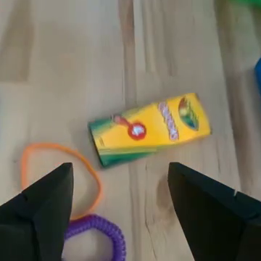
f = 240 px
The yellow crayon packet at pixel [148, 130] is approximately 3.6 centimetres in width.
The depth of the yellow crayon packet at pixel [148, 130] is 18.7 centimetres.
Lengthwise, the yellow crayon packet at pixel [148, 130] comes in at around 9.6 centimetres.
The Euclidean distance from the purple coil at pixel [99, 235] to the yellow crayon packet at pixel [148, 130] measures 8.8 centimetres.
